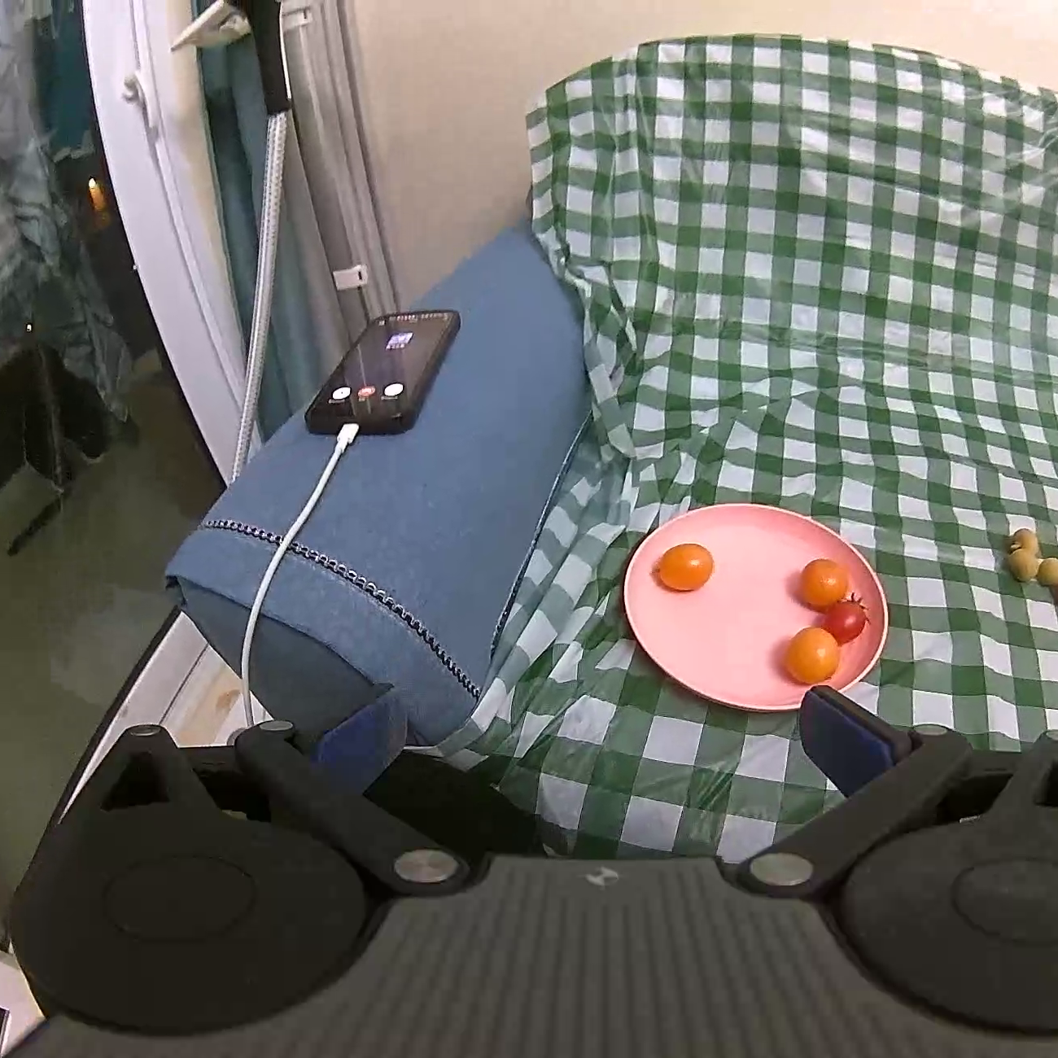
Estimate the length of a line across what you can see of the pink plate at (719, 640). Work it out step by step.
Physical size ≈ 19.7 cm
Edge pixels: (629, 565), (881, 649)
Size in the image = √((881 − 629)² + (649 − 565)²) = 266 px
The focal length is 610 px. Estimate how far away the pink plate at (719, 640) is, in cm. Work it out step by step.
Distance = focal length × physical size ÷ size in the image = 610 × 19.7 ÷ 266 = 45.2 cm
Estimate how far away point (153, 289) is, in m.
0.74
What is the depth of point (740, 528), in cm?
49.9
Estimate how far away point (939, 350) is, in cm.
65.9
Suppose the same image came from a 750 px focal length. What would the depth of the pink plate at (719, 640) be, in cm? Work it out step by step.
Distance = focal length × physical size ÷ size in the image = 750 × 19.7 ÷ 266 = 55.5 cm
